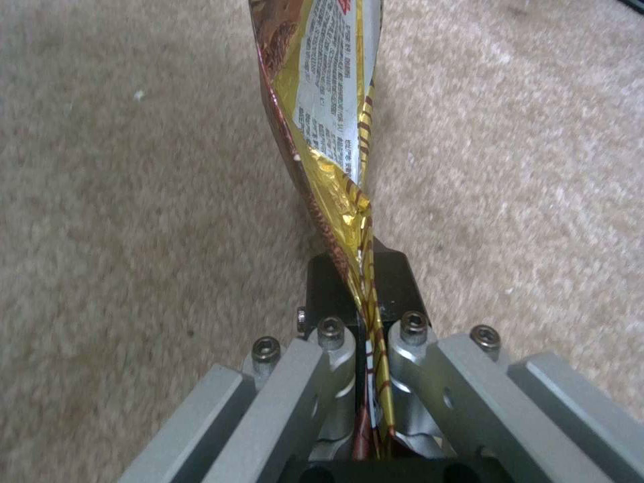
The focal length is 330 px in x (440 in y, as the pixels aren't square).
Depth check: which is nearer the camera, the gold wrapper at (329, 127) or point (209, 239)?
gold wrapper at (329, 127)

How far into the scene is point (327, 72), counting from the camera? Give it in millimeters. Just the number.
136

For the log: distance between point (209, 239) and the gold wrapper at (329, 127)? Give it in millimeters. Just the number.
82

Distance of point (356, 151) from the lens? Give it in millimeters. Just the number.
135

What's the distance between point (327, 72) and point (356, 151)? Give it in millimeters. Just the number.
28

